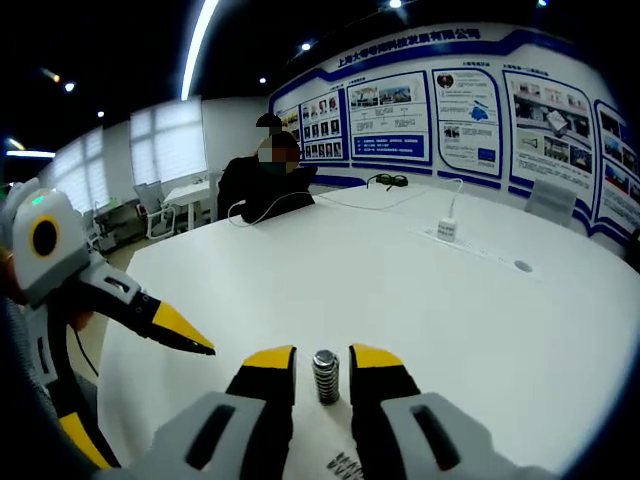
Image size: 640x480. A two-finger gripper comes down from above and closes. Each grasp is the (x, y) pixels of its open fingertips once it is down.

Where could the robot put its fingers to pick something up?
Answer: [[299, 384], [355, 378]]

